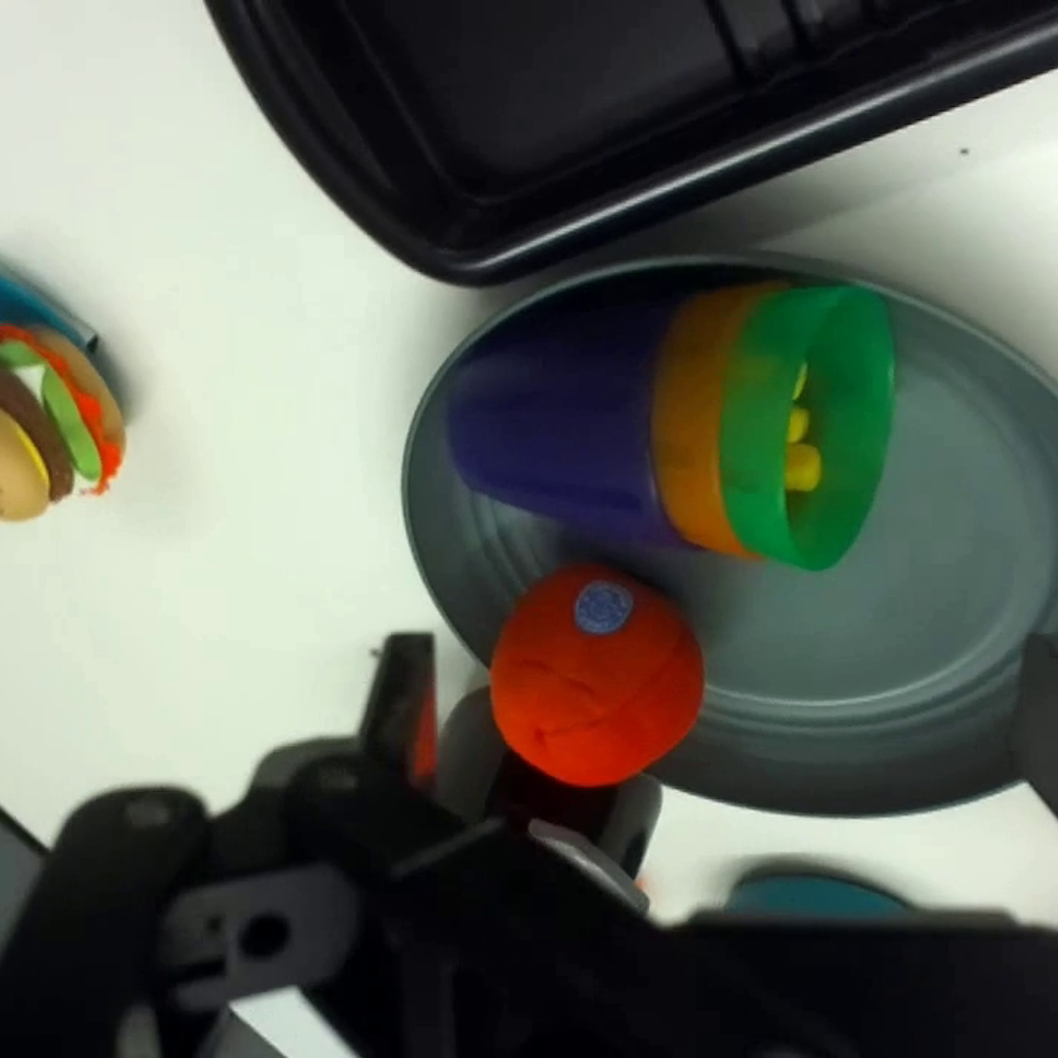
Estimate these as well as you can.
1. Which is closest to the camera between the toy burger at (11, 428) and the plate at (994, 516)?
plate
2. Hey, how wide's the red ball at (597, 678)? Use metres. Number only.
0.078
